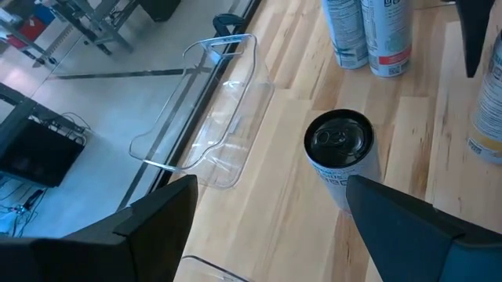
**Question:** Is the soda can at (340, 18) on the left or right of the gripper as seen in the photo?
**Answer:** right

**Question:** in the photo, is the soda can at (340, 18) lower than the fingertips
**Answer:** no

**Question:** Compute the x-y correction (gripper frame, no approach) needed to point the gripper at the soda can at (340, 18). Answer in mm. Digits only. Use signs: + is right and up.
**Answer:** [110, 98]

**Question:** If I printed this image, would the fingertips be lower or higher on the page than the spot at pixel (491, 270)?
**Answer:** higher

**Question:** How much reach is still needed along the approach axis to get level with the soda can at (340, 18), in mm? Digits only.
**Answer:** 289

